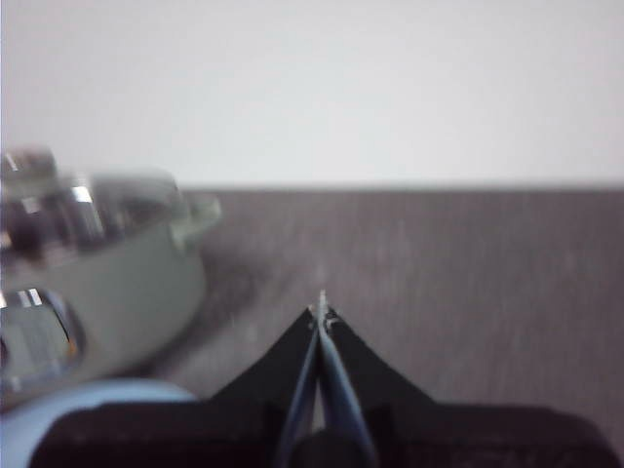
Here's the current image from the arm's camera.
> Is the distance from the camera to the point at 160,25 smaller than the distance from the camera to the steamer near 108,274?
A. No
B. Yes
A
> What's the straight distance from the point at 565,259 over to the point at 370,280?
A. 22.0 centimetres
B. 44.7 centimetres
A
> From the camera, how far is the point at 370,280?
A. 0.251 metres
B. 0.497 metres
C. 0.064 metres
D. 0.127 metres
B
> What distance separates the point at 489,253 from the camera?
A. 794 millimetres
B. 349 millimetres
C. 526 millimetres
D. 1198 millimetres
C
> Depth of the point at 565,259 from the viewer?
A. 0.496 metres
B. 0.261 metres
A
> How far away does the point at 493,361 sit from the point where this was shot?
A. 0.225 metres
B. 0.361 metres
B
